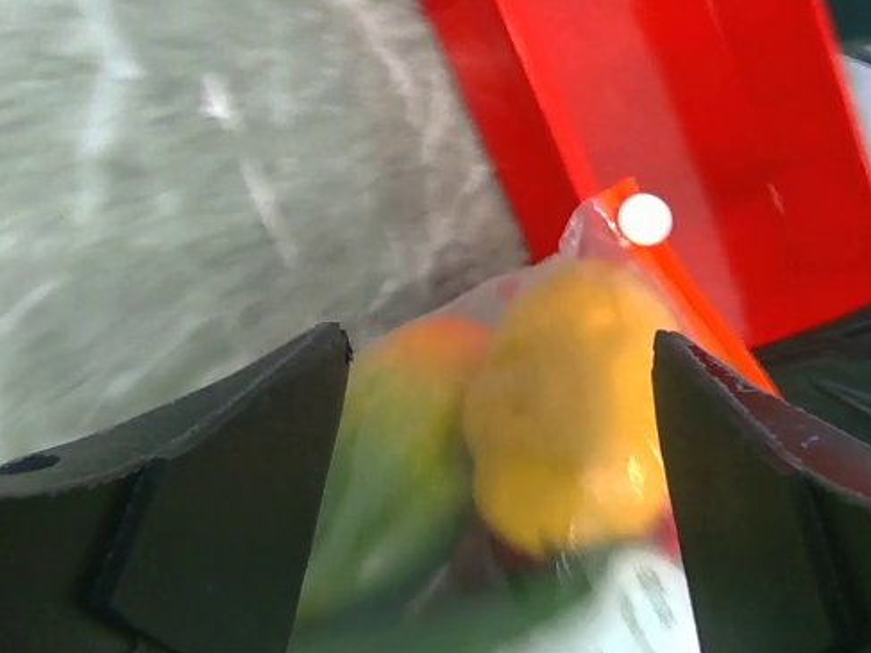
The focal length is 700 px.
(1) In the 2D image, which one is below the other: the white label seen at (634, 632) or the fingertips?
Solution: The white label seen at (634, 632)
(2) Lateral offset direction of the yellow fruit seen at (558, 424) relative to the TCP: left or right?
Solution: Right
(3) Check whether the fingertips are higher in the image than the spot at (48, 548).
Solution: Yes
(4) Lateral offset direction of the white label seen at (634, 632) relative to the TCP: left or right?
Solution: Right
